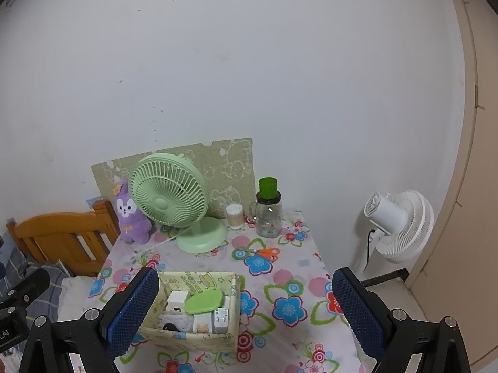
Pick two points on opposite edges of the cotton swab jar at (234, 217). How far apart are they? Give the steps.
Physical size: about 8.7 cm
Edge pixels: (233, 203), (236, 229)
Apparent size = sqrt((236 - 233)^2 + (229 - 203)^2) = 26 px
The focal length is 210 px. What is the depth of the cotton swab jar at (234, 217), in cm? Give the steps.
Depth = focal length * physical size / apparent size = 210 * 8.7 / 26 = 70.3 cm
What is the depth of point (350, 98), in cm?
56.7
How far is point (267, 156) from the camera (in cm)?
67.4
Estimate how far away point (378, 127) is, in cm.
62.3
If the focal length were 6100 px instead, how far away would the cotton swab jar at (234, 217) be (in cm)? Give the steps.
Depth = focal length * physical size / apparent size = 6100 * 8.7 / 26 = 2041.2 cm
